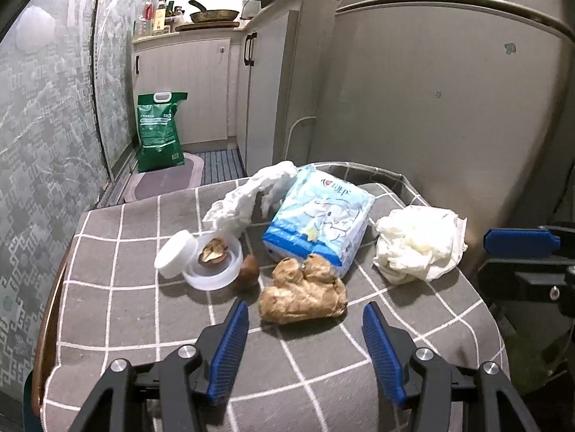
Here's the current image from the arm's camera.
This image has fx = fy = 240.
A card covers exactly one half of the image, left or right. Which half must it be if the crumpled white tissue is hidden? right
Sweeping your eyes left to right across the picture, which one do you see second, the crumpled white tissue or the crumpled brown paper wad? the crumpled white tissue
